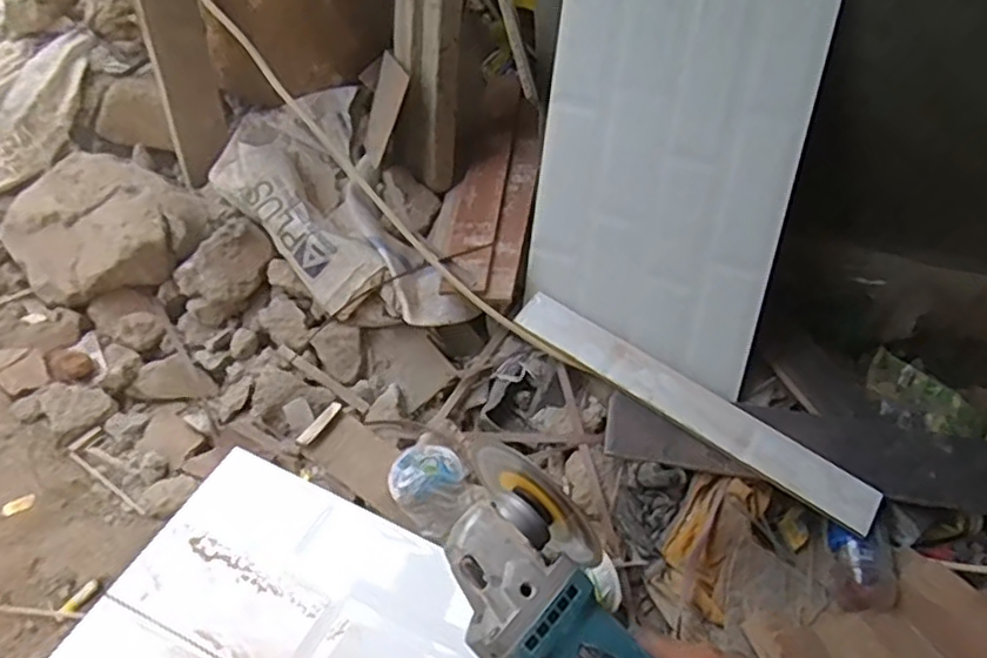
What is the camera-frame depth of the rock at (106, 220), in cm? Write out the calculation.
Edges: (0, 229), (211, 229)
Real size across the view ≈ 25.1 cm
Size in pixels = 211 − 0 = 211 px
Focal length ≈ 720 px
Depth = focal length × real size ÷ size in pixels = 720 × 25.1 ÷ 211 = 85.6 cm
